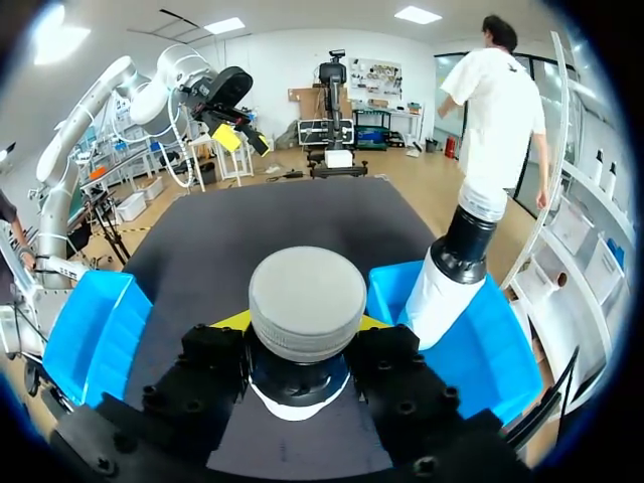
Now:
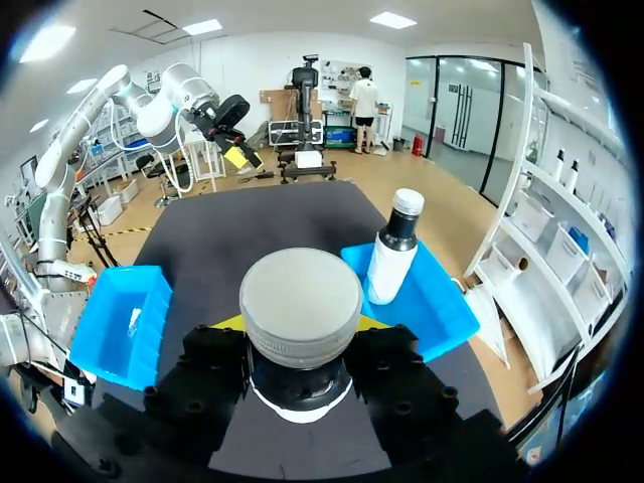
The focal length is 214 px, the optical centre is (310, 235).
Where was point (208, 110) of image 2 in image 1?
[201, 86]
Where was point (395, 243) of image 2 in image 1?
[458, 267]
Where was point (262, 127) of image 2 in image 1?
[291, 126]
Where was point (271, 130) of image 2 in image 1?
[300, 129]
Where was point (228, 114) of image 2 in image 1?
[224, 89]
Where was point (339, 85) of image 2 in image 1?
[369, 83]
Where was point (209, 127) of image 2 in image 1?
[198, 104]
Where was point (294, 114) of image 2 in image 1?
[323, 112]
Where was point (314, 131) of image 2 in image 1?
[344, 130]
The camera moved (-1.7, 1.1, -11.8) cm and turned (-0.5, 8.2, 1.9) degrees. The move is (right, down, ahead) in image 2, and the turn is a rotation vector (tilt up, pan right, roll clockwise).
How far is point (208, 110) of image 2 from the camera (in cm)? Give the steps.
Match in image 1: (201, 86)
Lens distortion: too large to triangulate
Estimated depth ≈ 35.4 cm
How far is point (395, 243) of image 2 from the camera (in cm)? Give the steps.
Match in image 1: (458, 267)
Lens distortion: too large to triangulate
Estimated depth ≈ 27.3 cm
